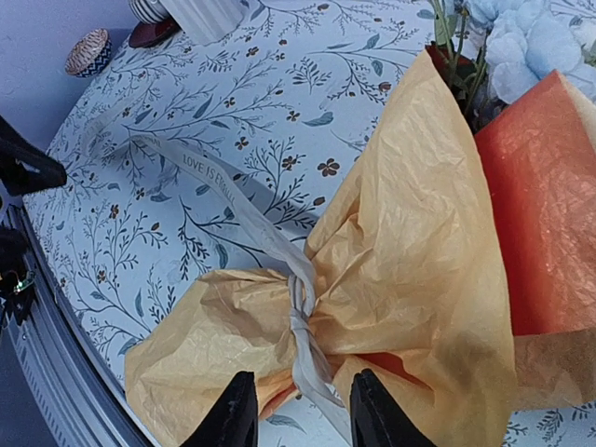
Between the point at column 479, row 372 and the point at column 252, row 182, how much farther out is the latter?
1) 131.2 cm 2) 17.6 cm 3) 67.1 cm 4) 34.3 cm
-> 2
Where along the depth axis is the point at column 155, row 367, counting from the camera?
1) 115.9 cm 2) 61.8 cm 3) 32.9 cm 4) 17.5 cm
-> 4
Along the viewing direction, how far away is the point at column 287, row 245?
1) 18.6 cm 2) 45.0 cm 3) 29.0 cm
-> 1
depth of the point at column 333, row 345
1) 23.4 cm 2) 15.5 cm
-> 2
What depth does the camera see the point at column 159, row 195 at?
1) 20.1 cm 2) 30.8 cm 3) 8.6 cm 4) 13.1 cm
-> 2
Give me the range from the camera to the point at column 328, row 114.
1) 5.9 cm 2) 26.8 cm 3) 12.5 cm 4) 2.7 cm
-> 2
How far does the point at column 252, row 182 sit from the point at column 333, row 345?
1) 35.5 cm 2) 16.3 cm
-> 2
